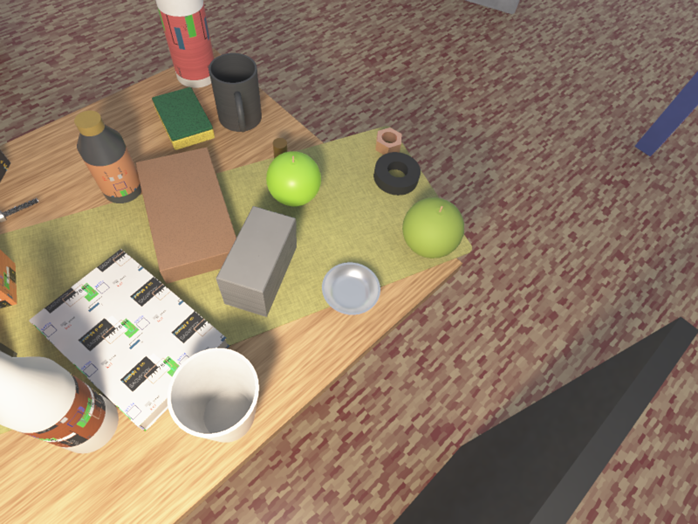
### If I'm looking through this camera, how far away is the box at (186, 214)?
62.8 cm

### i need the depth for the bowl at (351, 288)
62.7 cm

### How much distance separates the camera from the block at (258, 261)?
55.9 cm

